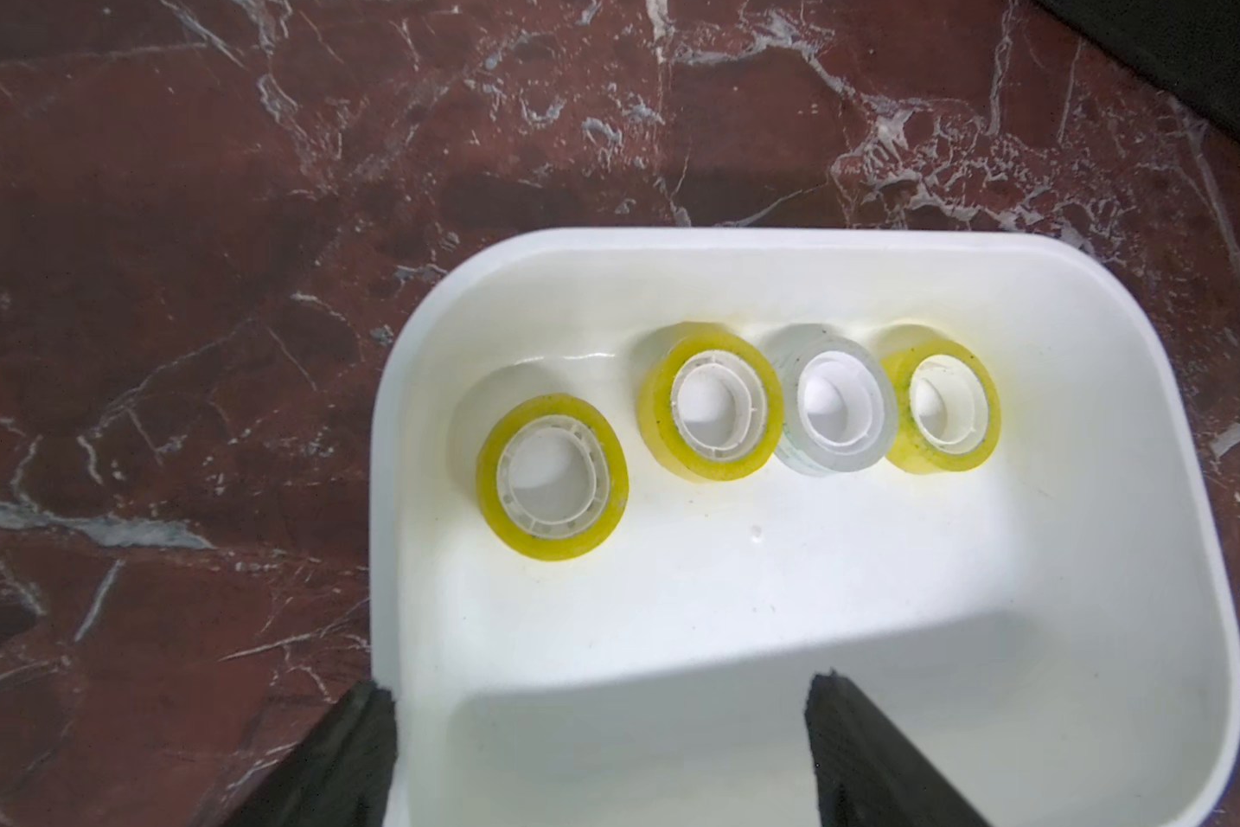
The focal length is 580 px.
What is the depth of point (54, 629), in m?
0.162
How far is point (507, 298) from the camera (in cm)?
16.2
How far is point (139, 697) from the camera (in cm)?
16.4
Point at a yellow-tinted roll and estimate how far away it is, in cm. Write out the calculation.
Position in the image: (949, 438)
Edge pixels: (938, 338), (946, 470)
Apparent span = √((946 - 938)² + (470 - 338)²) = 132 px
True span ≈ 4.7 cm
Distance from the camera = focal length × true span / apparent span = 580 × 4.7 / 132 = 20.7 cm
